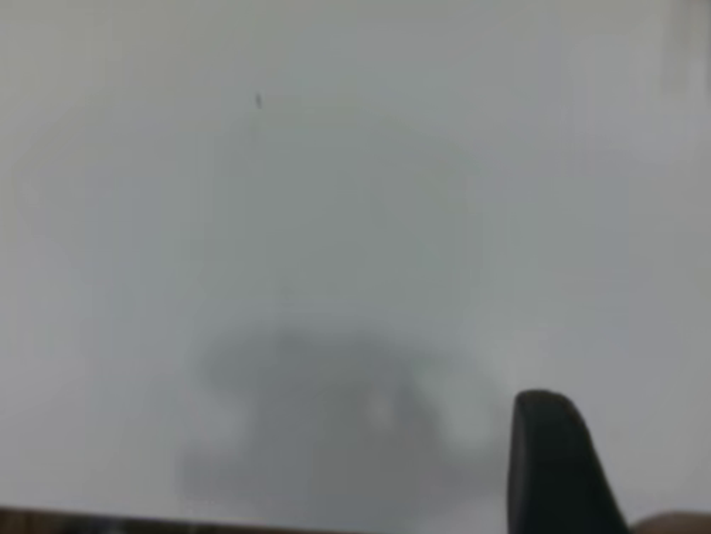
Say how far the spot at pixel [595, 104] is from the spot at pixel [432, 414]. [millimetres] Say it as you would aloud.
One hundred ninety-four millimetres

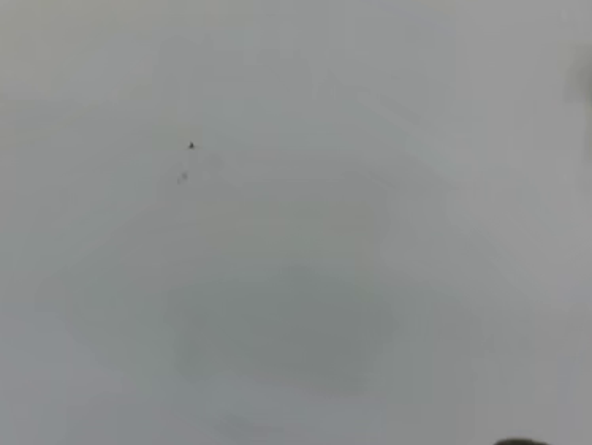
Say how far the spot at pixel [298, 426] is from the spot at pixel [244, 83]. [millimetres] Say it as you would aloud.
Two hundred nineteen millimetres

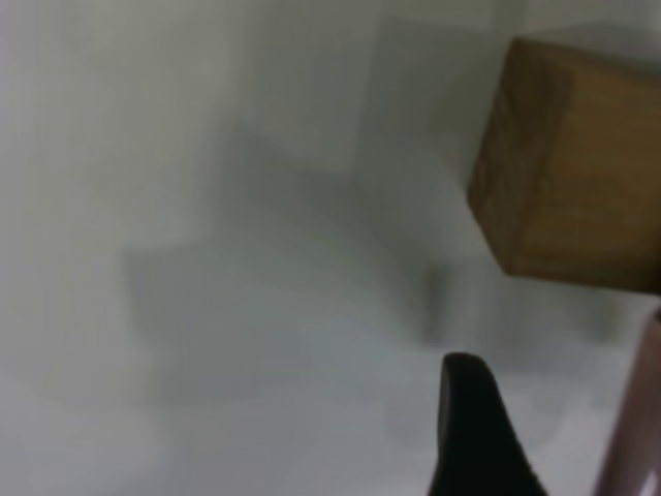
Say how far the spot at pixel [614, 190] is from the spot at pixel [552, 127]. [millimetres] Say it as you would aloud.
Fifteen millimetres

